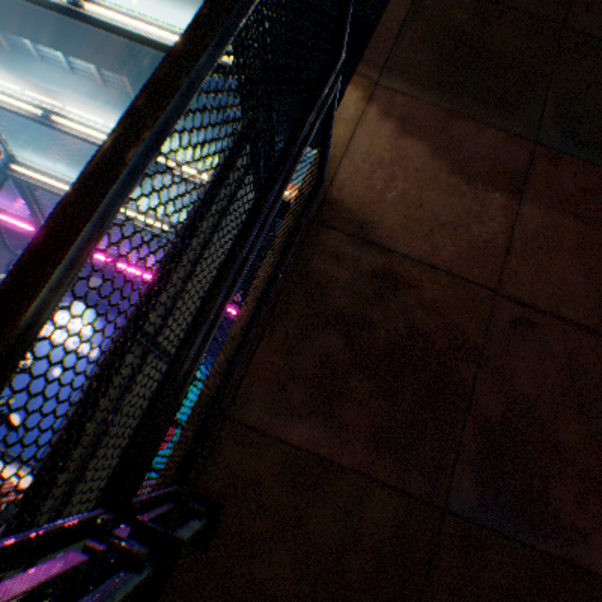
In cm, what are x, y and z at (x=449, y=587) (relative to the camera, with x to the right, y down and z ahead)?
(89, 167, 302)

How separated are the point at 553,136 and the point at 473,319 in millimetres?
1915

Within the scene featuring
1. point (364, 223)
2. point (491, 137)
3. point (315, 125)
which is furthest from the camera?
point (491, 137)

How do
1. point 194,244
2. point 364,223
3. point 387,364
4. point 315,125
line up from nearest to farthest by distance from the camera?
1. point 315,125
2. point 387,364
3. point 364,223
4. point 194,244

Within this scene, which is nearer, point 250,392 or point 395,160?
point 250,392

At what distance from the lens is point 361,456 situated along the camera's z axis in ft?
10.5

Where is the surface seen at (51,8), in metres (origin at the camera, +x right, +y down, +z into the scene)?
(-3.23, -3.83, 6.08)

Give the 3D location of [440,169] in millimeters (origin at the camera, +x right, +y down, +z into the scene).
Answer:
(1164, -1104, 3829)

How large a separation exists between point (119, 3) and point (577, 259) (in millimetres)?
15182

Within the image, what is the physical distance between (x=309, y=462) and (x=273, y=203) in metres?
1.73

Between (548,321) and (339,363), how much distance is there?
1.59 metres

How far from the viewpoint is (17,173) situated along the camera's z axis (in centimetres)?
1250

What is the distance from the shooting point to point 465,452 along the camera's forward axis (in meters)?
3.23

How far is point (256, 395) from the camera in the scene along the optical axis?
329 cm

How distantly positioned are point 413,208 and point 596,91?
7.47 feet

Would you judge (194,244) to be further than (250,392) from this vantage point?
Yes

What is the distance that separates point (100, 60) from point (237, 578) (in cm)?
2162

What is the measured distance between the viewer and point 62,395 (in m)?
14.8

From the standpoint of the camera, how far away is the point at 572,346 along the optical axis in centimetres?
344

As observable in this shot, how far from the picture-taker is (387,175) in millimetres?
3797

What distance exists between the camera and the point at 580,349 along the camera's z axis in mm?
3438

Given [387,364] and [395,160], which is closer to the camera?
[387,364]

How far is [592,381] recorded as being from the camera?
338 cm
